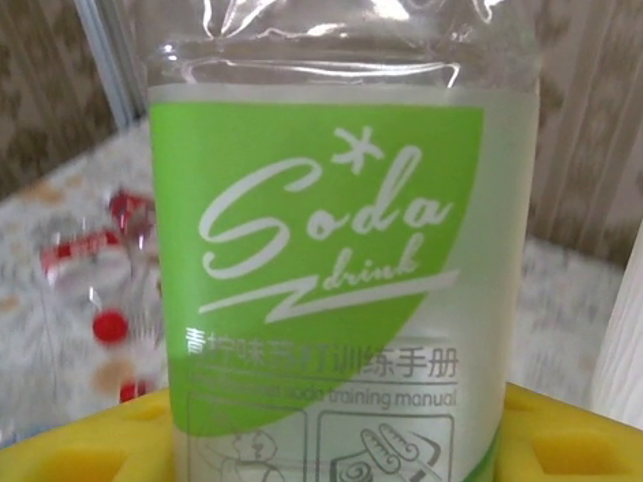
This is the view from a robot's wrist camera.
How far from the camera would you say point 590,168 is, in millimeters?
Approximately 537 millimeters.
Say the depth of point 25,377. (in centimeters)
Depth: 51.3 centimeters.
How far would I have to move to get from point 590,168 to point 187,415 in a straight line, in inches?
The distance is about 22.1 inches.
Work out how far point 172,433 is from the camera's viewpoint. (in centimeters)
Approximately 7.3 centimeters.
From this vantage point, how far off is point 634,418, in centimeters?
32.7 centimeters or so.
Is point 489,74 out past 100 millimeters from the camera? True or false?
false
